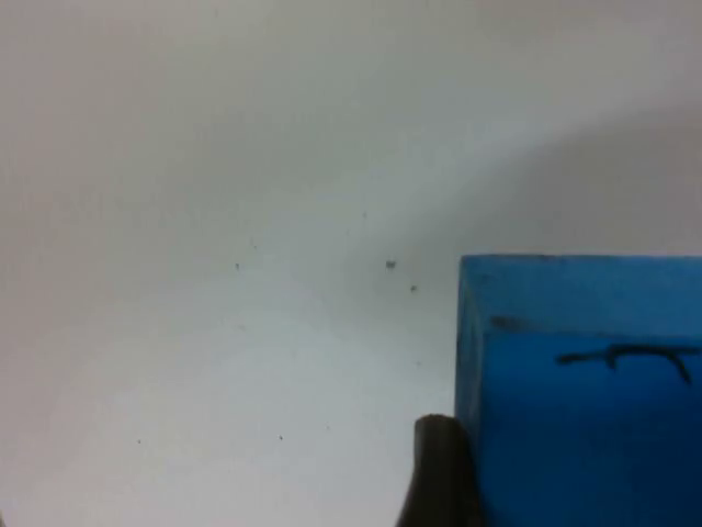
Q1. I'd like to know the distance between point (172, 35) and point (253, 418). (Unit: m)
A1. Close to 0.123 m.

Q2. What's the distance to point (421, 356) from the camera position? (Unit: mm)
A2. The camera is 214 mm from point (421, 356).

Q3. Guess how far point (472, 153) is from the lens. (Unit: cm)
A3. Point (472, 153) sits about 20.3 cm away.

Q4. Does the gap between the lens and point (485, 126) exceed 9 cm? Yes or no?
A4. yes

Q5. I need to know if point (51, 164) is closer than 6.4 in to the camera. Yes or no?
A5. no

